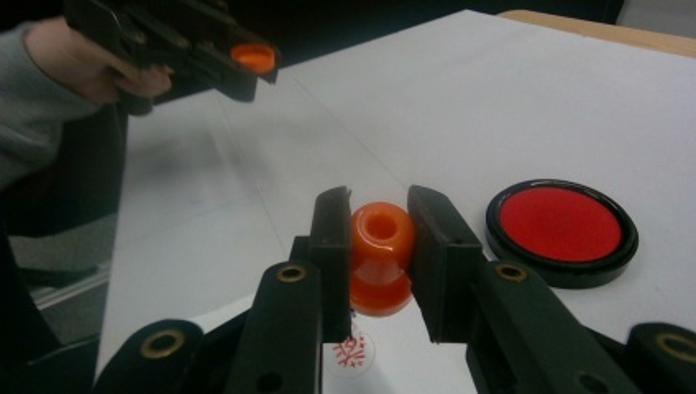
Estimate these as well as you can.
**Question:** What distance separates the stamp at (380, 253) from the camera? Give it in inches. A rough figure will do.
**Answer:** Depth: 4 in.

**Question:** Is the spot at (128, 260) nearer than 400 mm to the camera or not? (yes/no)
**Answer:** Yes.

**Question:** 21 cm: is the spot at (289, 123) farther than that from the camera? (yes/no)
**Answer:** Yes.

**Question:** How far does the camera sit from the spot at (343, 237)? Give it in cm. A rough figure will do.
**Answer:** 8 cm.

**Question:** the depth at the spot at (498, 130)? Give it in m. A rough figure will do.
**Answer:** I'd say 0.28 m.

